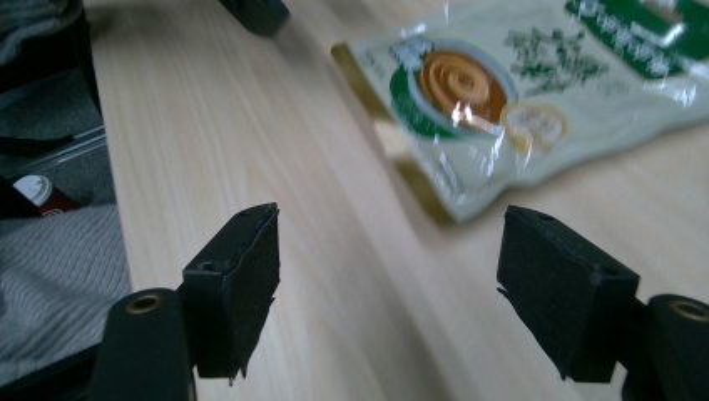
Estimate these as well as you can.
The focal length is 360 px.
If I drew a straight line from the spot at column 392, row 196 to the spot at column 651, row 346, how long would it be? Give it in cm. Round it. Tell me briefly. Looks like 12 cm.
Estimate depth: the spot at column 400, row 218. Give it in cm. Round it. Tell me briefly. Around 17 cm.
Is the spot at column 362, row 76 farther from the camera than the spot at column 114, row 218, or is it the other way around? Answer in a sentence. It would be the spot at column 114, row 218.
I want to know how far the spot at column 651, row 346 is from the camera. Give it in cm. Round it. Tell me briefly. 6 cm.
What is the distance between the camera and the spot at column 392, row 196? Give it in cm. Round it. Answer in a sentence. It's about 17 cm away.
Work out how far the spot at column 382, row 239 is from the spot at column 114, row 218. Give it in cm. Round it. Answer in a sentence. It comes to 24 cm.
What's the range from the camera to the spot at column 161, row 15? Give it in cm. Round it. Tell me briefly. Close to 26 cm.
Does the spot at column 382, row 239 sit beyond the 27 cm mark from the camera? no
